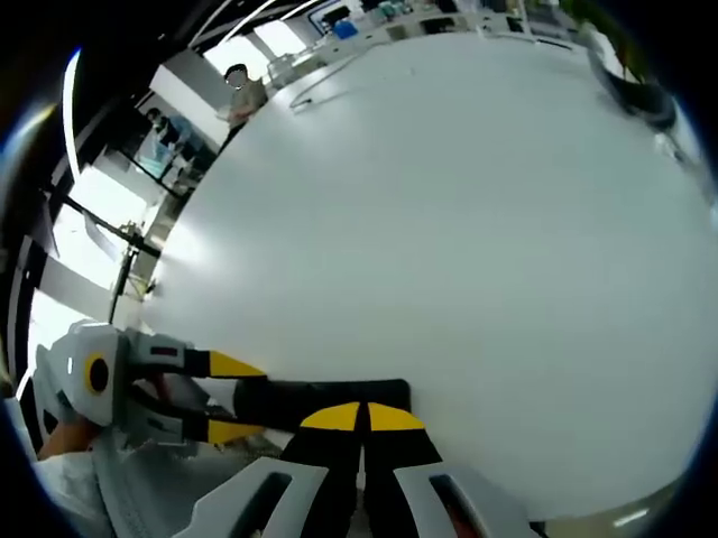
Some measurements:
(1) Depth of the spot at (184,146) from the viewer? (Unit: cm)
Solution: Roughly 143.0 centimetres.
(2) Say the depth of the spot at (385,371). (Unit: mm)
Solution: Looks like 140 millimetres.
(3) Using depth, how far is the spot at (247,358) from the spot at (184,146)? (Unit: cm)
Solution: I'd say 240.8 centimetres.
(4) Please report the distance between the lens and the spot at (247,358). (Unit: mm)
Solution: It's 198 millimetres away.
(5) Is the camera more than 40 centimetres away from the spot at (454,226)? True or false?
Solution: false
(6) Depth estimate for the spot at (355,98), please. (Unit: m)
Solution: That's 0.329 metres.
